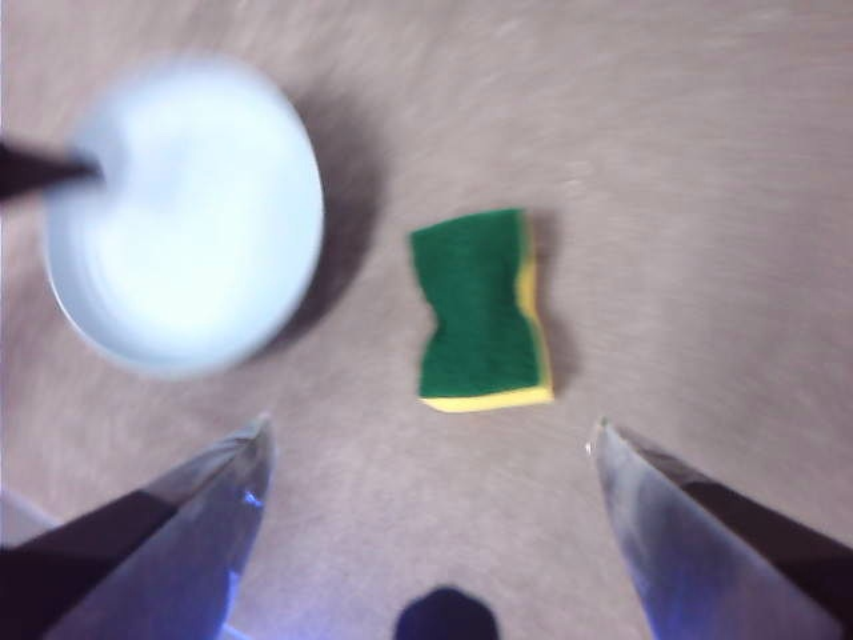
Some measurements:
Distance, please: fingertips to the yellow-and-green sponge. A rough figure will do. 8 inches
